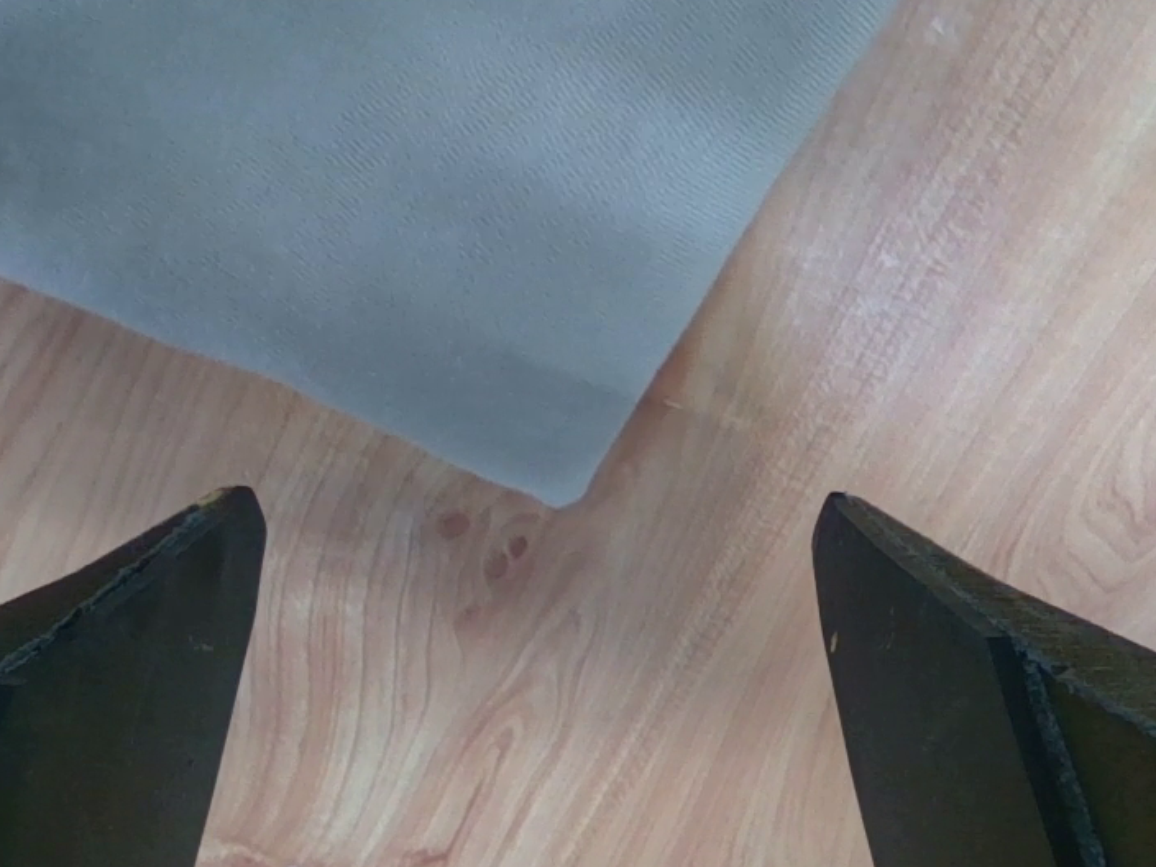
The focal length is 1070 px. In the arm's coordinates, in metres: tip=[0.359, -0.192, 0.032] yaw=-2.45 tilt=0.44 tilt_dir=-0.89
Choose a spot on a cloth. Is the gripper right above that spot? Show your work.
Cloth: at (342, 73)
Going straight down, the gripper lands at: (539, 460)
Gap right in the image ≈ -0.026 m
Gap up in the image ≈ 0.059 m
Image right, in the arm's axes = (cos(yaw), sin(yaw)) = (cos(-2.45), sin(-2.45)) = (-0.770, -0.638)
Image up, in the arm's axes = (-sin(yaw), cos(yaw)) = (0.638, -0.770)
Move = gap right × image right + gap up × image up = -0.026 × (-0.770, -0.638) + 0.059 × (0.638, -0.770) = (0.058, -0.029) m
Target = tip + move = (0.359, -0.192) + (0.058, -0.029) = (0.417, -0.221) m
Distance to move = √(0.058² + (-0.029)²) = 0.065 m
Lined up (within 0.02 m)? 0.065 ≥ 0.02, so no
